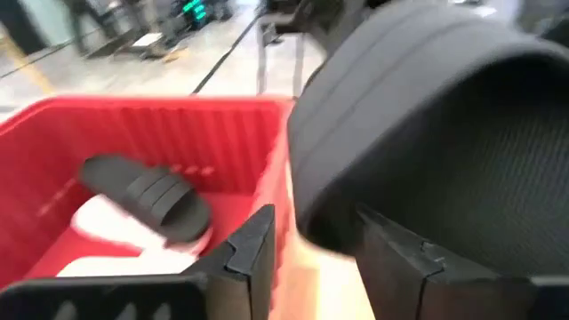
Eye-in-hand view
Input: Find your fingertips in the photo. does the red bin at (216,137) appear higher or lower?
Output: Higher.
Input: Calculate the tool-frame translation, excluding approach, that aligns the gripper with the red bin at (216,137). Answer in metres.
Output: Left: 0.127 metres; down: 0.066 metres.
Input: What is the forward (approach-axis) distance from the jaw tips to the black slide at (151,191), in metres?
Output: 0.289 metres.
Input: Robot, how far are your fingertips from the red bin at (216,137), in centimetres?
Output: 39.0 centimetres.
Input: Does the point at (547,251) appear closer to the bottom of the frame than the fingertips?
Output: Yes.
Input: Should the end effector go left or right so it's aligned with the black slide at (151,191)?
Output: Left.
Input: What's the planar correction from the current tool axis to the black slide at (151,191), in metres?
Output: Left: 0.213 metres; down: 0.130 metres.
